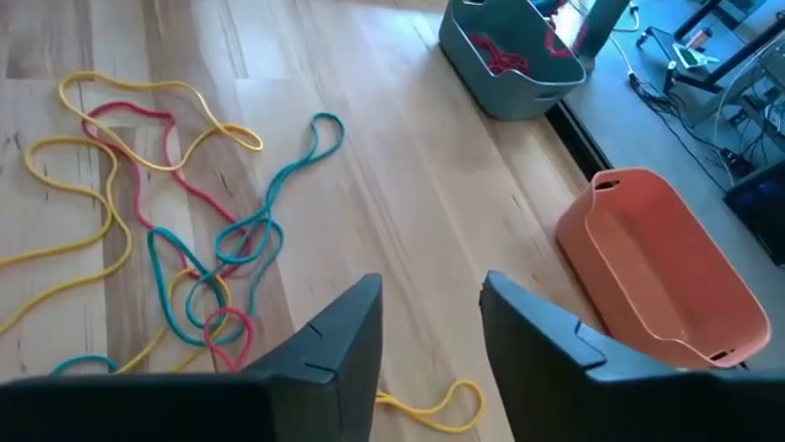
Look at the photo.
Figure out the three-component gripper-frame offset to the orange basket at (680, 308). (Unit: cm) Tell me briefly. Answer: Approximately 22.9cm right, 13.2cm down and 19.4cm forward.
